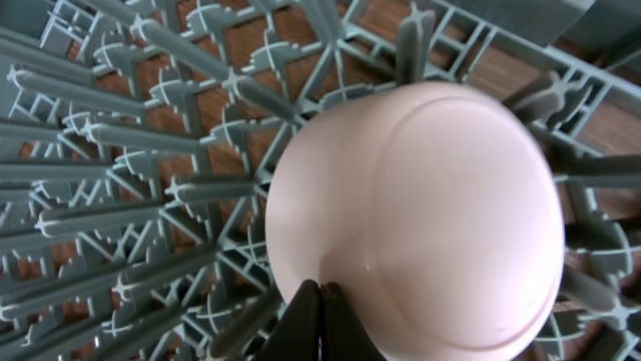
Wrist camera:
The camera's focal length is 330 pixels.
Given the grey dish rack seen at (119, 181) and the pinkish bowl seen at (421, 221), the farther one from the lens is the grey dish rack.
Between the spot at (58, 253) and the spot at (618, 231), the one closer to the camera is the spot at (618, 231).
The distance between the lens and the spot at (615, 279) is 16.3 centimetres.
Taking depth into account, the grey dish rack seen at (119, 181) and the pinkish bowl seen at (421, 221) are 22.1 centimetres apart.
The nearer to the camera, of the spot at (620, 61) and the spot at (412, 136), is the spot at (412, 136).
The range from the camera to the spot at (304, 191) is 10.9 centimetres.
